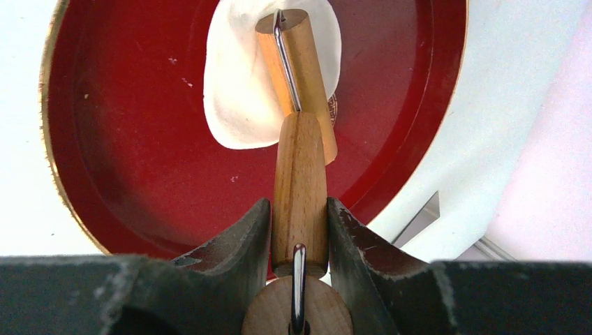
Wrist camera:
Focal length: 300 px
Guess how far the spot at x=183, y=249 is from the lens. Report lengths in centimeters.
23.3

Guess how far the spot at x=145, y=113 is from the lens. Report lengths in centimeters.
16.5

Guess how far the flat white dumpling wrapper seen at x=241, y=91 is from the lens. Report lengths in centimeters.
18.3

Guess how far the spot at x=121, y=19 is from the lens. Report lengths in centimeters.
13.7

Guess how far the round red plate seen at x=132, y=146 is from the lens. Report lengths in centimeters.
17.1

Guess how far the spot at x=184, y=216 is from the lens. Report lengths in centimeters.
21.7

